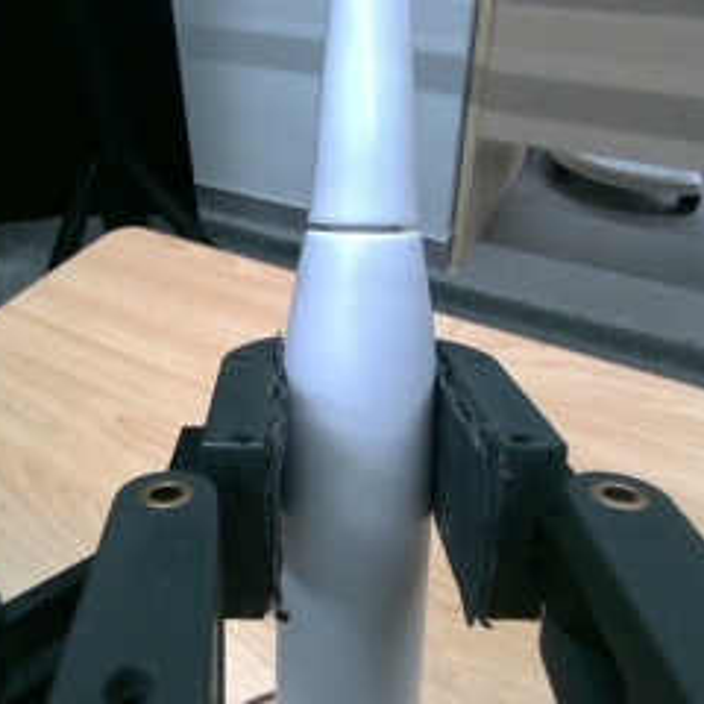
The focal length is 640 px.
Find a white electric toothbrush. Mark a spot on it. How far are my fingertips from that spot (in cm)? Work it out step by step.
Where the fingertips would meet: pixel (348, 388), depth ~ 11.2 cm
White electric toothbrush: pixel (362, 353), depth ~ 8.7 cm
Ahead = object depth - fingertip depth = 8.7 - 11.2 = -2.5 cm
Right of the fingertips ~ 0.0 cm
Down from the fingertips ~ -0.6 cm
Total distance = sqrt(ahead**2 + right**2 + down**2) = sqrt((-2.5)**2 + 0.0**2 + (-0.6)**2) = 2.6 cm
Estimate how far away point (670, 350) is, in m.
1.234
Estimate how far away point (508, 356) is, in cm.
40.9
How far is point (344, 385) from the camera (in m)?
0.088
